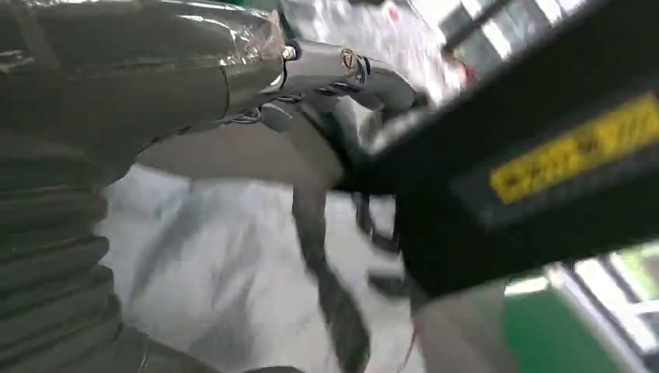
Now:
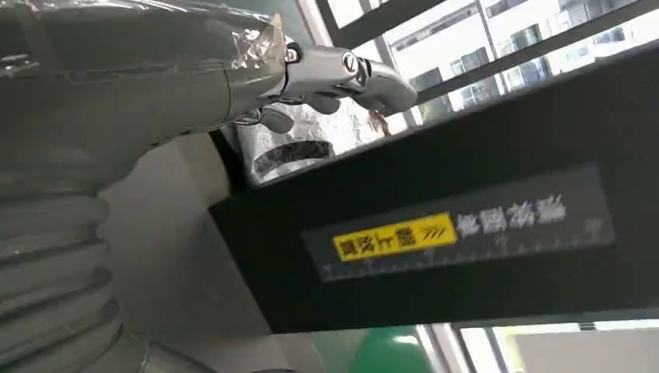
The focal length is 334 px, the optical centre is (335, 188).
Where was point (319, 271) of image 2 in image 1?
[477, 220]
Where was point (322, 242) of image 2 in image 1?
[477, 185]
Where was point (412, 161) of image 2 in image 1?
[585, 48]
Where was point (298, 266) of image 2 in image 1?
[451, 221]
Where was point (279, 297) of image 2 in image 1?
[432, 260]
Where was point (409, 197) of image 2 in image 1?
[588, 95]
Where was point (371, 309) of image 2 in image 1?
[553, 243]
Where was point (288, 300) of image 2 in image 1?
[444, 260]
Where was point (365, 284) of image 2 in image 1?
[541, 217]
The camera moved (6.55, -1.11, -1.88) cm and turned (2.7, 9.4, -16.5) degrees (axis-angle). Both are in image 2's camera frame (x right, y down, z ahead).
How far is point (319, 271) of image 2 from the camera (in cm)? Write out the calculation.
In image 1: (477, 220)
Lens distortion: small
With the camera's turn undone = (477, 220) rotated by (-2.7, -9.4, 16.5) degrees = (401, 264)
Parallax in x = 401 − 319 = 82 px
Pixels from centre = 401 − 335 = 66 px
Depth = (focal length × move right − pixels from centre × move ahead) ÷ parallax = (334 × 6.55 − 66 × (-1.88)) ÷ 82 = (2187.7 − (-124.08)) ÷ 82 = 2311.78 ÷ 82 = 28.2 cm
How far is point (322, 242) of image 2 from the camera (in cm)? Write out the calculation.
In image 1: (477, 185)
Lens distortion: small
With the camera's turn undone = (477, 185) rotated by (-2.7, -9.4, 16.5) degrees = (410, 231)
Parallax in x = 410 − 322 = 88 px
Pixels from centre = 410 − 335 = 75 px
Depth = (focal length × move right − pixels from centre × move ahead) ÷ parallax = (334 × 6.55 − 75 × (-1.88)) ÷ 88 = (2187.7 − (-141)) ÷ 88 = 2328.7 ÷ 88 = 26.5 cm
